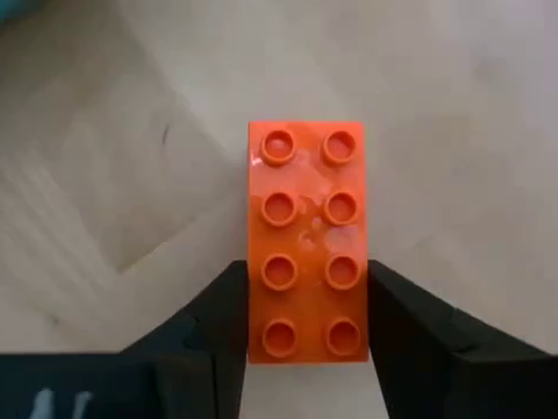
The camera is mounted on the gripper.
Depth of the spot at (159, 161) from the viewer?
About 12.7 cm from the camera.

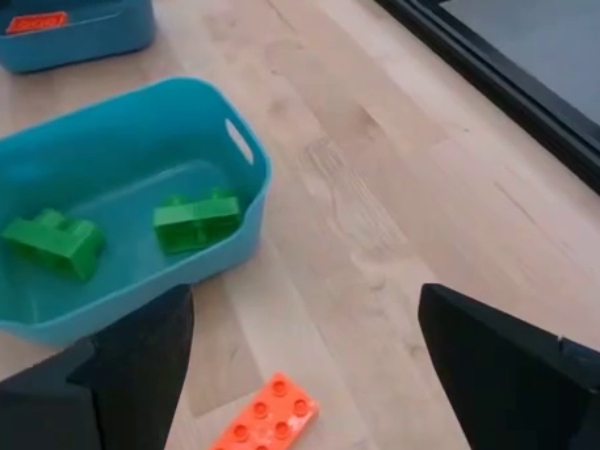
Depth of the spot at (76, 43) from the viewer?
About 43.9 cm from the camera.

